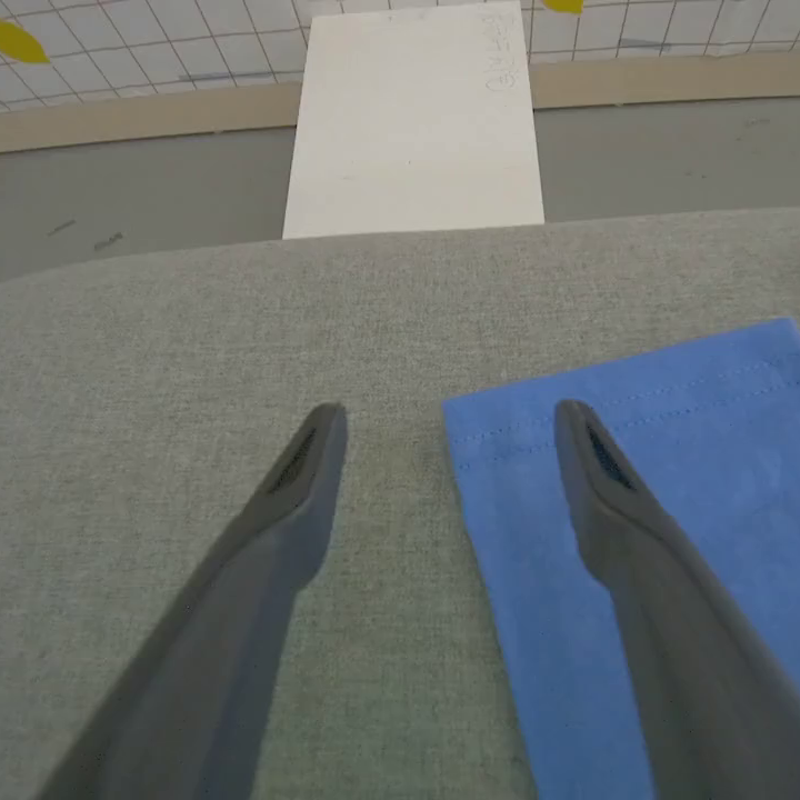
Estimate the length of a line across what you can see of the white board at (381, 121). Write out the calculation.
Actual span ≈ 22.3 cm
Endpoints: (296, 127), (531, 112)
Apparent span = √((531 - 296)² + (127 - 112)²) = 235 px
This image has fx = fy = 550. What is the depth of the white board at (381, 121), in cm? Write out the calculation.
Distance from the camera = focal length · actual span / apparent span = 550 · 22.3 / 235 = 52.2 cm
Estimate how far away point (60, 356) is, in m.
0.199
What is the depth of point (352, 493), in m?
0.158
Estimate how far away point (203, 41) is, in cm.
60.3
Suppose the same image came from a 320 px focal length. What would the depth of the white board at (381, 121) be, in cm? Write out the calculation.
Distance from the camera = focal length · actual span / apparent span = 320 · 22.3 / 235 = 30.4 cm
